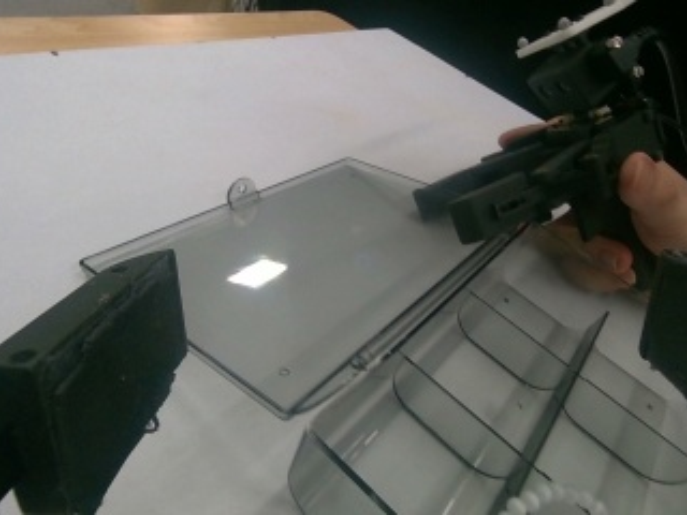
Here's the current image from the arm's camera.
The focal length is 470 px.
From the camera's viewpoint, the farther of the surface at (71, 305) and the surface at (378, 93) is the surface at (378, 93).
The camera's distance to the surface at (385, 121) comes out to 40 cm.
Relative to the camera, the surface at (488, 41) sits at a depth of 73 cm.
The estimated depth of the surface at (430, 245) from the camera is 29 cm.
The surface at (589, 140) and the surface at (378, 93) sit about 24 cm from each other.
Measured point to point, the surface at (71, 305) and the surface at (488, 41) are 79 cm apart.
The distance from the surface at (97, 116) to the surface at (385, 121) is 22 cm.
